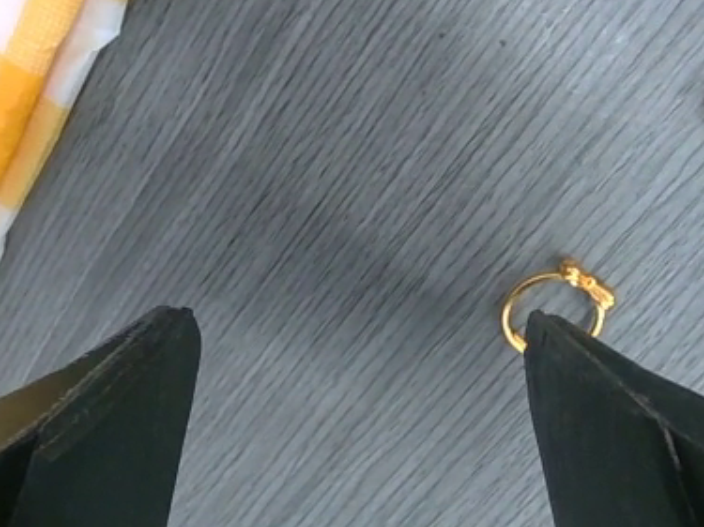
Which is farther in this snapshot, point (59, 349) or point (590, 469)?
point (59, 349)

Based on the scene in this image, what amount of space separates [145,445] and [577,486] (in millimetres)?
67

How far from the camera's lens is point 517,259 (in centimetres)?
15.8

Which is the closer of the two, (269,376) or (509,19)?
(509,19)

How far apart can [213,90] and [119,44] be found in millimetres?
21

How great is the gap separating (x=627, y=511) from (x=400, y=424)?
0.281ft

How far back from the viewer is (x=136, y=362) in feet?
0.370

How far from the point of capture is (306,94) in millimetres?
147

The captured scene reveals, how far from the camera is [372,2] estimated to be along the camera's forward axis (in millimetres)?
140

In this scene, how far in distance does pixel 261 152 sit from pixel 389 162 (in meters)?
0.026

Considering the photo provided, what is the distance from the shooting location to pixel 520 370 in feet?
0.550

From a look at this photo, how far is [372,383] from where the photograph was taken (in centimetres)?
17.1

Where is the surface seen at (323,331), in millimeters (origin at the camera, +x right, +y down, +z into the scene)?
(-6, 15, 167)

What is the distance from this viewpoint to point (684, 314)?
160 millimetres

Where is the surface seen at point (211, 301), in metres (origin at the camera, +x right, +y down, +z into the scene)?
(-0.031, 0.008, 0.166)

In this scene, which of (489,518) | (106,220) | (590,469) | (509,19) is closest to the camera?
(590,469)

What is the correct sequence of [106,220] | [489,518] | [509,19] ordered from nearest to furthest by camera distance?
[509,19] → [106,220] → [489,518]

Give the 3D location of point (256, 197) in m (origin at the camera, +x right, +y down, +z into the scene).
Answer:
(-0.020, -0.014, 0.156)

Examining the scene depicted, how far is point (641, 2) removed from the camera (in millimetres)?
137

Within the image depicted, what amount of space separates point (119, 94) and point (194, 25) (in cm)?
2.1

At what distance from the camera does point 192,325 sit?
150 mm

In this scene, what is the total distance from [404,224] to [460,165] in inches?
0.67
